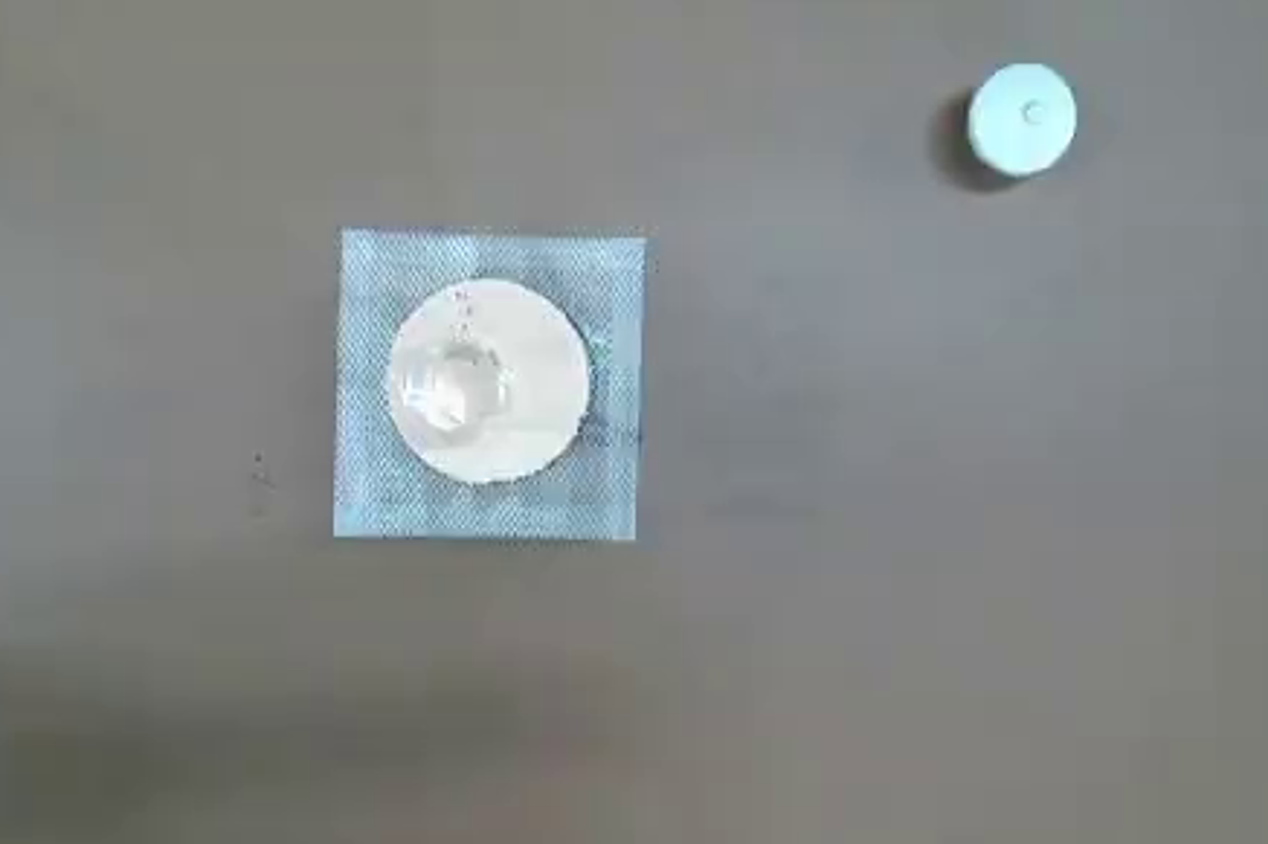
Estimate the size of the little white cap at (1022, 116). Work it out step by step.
Physical span: about 5.2 cm
Edge pixels: (1022, 65), (1022, 175)
Span in pixels = 175 - 65 = 110 px
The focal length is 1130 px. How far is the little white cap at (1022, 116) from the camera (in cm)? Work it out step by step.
Distance from the camera = focal length * physical span / span in pixels = 1130 * 5.2 / 110 = 53.4 cm
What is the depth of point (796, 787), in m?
0.61
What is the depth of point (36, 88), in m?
0.58
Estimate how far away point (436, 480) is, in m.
0.47
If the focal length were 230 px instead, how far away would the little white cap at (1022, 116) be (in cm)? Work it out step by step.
Distance from the camera = focal length * physical span / span in pixels = 230 * 5.2 / 110 = 10.9 cm
